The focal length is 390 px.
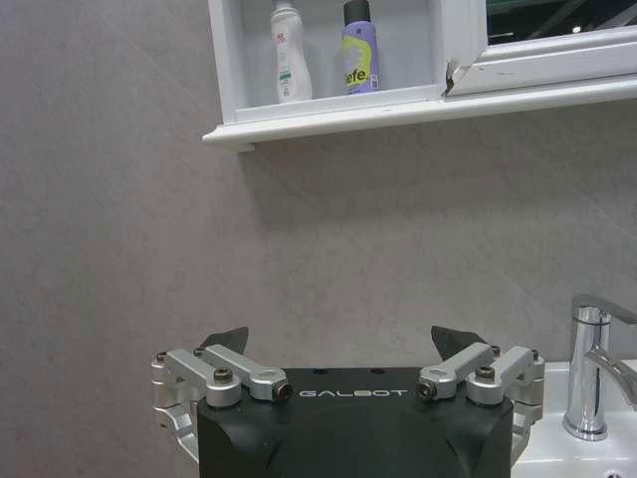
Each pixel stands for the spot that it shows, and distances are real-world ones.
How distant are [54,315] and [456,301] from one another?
688 mm

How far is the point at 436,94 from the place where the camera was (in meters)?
0.458

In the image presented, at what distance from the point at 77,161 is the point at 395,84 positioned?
52.4 cm

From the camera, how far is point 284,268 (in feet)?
2.037

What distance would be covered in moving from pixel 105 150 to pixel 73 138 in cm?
5.9

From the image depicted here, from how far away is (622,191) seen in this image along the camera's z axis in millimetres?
546

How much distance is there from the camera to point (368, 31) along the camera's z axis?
491mm

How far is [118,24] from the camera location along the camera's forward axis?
0.596 m

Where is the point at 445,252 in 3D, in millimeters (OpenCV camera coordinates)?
(188, 12, 587)

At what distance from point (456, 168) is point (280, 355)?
1.319 feet

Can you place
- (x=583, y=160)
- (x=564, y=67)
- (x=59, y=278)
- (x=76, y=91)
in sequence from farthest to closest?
1. (x=59, y=278)
2. (x=76, y=91)
3. (x=583, y=160)
4. (x=564, y=67)

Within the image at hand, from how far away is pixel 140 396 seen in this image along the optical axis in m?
0.691

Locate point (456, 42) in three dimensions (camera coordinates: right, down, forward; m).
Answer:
(0.155, -0.230, 0.440)

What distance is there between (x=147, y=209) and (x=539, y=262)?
0.615 metres

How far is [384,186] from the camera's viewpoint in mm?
583

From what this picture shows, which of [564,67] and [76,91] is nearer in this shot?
[564,67]

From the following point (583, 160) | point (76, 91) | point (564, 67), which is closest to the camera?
point (564, 67)

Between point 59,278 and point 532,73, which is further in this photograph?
point 59,278

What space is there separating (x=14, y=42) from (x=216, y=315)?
545 mm

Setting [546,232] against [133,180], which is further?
[133,180]

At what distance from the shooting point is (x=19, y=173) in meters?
0.654

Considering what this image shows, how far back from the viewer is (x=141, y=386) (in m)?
0.688

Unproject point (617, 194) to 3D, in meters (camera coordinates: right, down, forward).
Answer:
(0.422, -0.071, 0.547)
